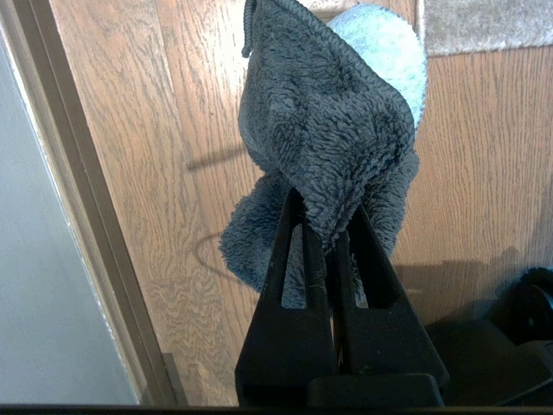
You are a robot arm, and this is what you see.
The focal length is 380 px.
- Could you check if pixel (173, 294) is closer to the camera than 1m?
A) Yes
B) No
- A)
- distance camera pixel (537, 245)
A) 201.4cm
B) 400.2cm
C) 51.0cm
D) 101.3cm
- C)
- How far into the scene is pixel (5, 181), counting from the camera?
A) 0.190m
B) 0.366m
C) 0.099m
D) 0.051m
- B)
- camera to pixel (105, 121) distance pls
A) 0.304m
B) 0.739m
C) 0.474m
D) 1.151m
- C)
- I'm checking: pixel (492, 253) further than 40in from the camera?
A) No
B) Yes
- A)
